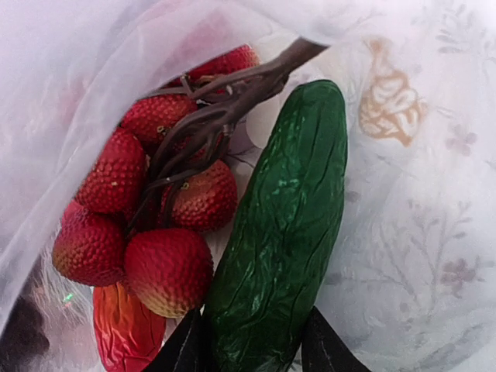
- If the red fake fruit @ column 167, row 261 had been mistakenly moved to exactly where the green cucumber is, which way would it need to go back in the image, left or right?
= left
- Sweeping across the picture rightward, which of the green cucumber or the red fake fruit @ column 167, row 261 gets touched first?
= the red fake fruit
